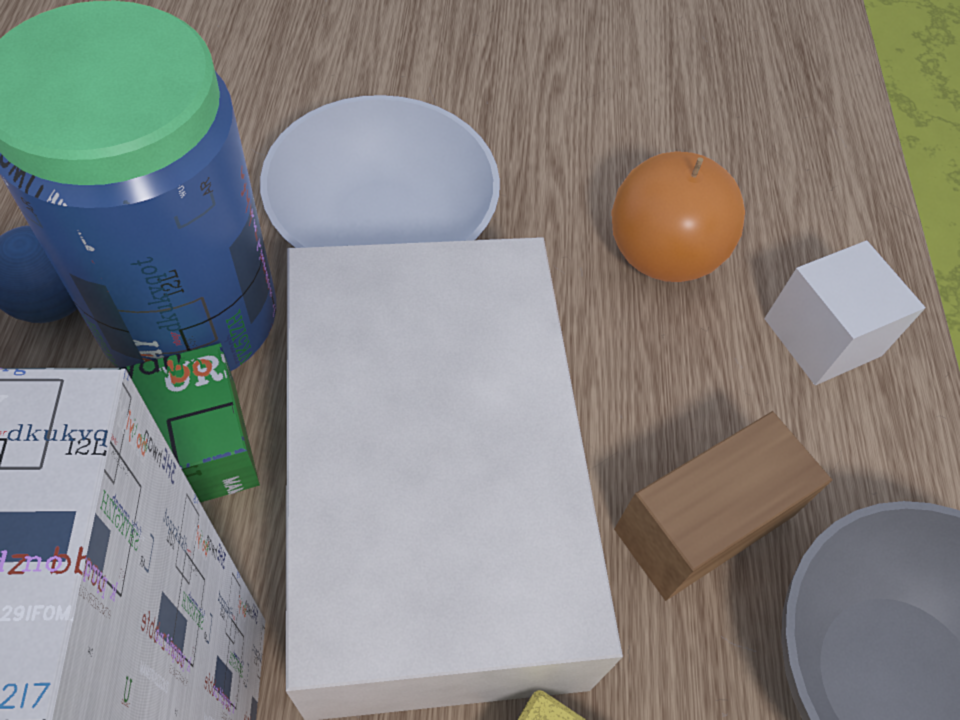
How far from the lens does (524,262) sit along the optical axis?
35.1 centimetres

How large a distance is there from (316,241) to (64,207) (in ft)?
0.49

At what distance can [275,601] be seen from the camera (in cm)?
33.3

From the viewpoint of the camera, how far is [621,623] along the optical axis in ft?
1.11

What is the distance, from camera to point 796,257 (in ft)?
1.45

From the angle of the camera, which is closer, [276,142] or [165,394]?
[165,394]

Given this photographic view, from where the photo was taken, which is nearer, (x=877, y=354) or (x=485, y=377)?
(x=485, y=377)

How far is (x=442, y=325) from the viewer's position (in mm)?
333

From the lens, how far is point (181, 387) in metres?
0.34

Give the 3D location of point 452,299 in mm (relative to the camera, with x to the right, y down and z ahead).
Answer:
(-11, -24, 339)

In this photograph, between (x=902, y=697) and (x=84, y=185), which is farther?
(x=902, y=697)

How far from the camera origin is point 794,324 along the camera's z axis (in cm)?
40.0

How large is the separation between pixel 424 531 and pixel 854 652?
0.18m

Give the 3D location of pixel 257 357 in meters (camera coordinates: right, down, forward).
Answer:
(-0.100, -0.001, 0.388)

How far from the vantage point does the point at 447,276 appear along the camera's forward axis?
0.34 metres

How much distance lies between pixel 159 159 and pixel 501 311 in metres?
0.14

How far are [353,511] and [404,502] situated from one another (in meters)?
0.02

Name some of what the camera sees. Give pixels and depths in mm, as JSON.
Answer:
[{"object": "block", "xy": [719, 503], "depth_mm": 323}, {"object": "bowl", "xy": [379, 176], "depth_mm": 444}]
